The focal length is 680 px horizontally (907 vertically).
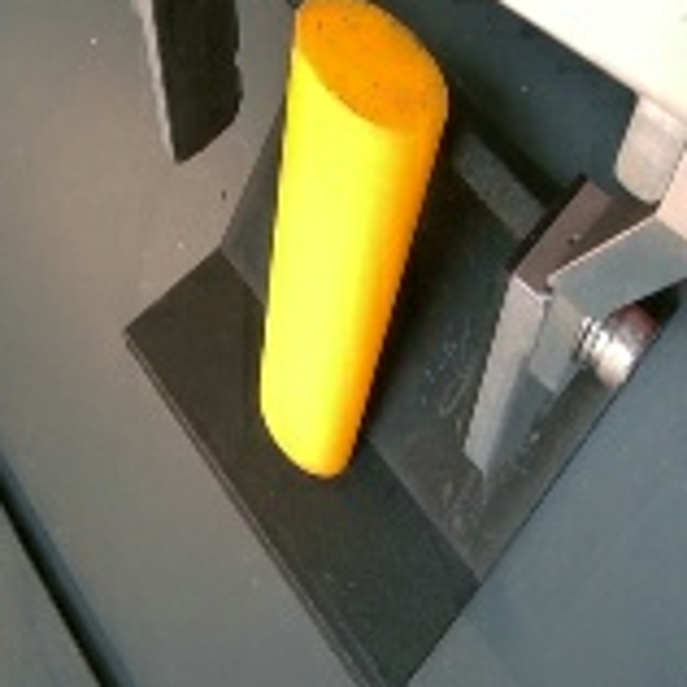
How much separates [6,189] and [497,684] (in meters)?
0.26

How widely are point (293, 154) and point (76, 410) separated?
18.7 centimetres

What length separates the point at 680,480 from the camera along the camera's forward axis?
17.7 cm

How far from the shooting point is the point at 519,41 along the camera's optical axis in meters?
0.19

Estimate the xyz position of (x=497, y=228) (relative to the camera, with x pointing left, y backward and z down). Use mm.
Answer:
(-42, -188, -23)

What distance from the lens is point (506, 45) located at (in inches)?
7.58

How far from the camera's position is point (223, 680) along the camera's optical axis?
0.26 metres

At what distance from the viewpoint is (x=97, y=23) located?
0.27 m

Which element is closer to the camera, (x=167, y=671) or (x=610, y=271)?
(x=610, y=271)

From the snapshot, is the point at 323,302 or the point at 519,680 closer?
the point at 323,302

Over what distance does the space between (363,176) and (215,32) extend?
0.167 feet

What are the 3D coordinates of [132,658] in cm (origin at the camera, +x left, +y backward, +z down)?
(9.0, -27.9, 10.1)

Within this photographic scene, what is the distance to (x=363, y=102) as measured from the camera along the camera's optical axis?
0.12 metres

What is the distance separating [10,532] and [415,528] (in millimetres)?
201

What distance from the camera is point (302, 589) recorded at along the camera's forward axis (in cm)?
19.1

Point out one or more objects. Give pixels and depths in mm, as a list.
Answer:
- fixture [315,580]: 191 mm

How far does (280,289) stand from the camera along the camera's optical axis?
165mm

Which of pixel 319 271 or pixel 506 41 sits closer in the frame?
pixel 319 271
